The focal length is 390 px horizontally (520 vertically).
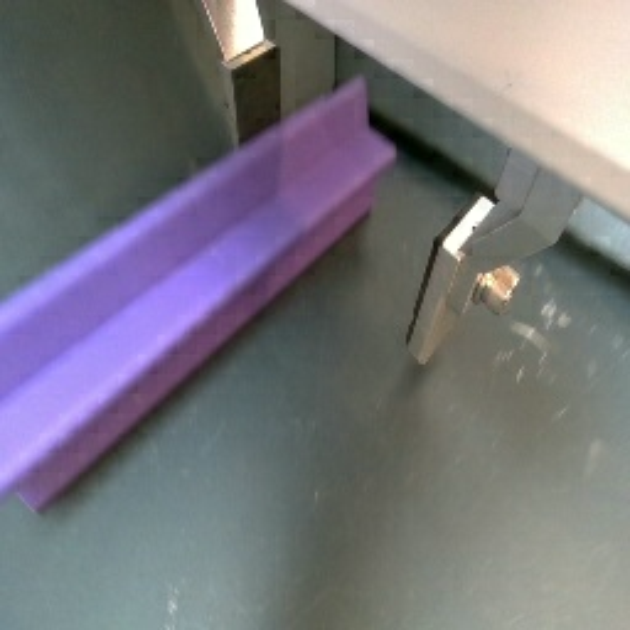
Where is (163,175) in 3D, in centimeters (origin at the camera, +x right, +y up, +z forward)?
(-5.9, 4.4, 15.8)

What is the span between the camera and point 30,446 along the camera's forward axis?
93mm

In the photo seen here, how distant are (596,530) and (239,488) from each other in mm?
107

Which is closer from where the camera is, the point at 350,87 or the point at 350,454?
the point at 350,454

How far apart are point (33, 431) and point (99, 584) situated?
35mm

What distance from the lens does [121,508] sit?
0.111 m

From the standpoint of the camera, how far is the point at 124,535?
108mm

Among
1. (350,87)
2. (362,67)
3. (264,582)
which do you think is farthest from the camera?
(362,67)

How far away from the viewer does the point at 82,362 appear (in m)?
0.104

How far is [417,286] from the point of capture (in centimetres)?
15.7

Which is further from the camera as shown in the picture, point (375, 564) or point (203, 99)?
point (203, 99)

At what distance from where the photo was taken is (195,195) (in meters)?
0.120

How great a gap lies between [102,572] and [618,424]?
6.54 inches

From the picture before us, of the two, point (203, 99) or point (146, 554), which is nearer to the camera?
point (146, 554)

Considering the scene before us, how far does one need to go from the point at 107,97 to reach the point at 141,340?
82 mm

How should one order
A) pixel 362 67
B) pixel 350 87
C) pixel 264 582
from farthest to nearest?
pixel 362 67
pixel 350 87
pixel 264 582

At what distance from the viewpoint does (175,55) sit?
159 millimetres

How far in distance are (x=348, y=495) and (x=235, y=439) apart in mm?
38

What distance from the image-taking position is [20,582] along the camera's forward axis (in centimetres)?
10.2

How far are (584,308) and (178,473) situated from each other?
161 mm

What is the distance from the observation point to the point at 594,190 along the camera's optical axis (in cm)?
5.9

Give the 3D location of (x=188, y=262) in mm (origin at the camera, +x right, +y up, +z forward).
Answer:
(-38, 14, 124)

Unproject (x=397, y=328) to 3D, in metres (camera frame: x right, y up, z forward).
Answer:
(0.034, -0.003, 0.146)
